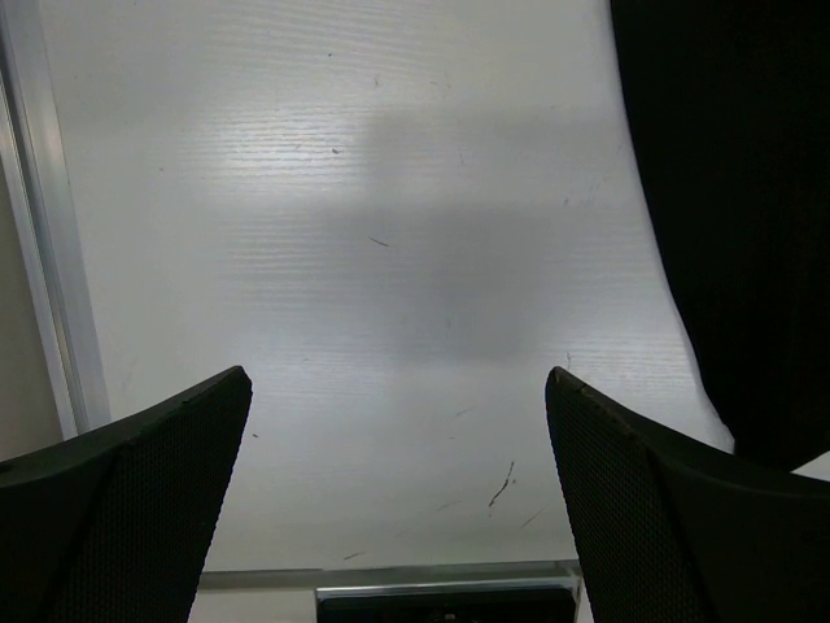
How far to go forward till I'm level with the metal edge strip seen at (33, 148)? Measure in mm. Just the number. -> 165
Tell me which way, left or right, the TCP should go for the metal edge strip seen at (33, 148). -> left
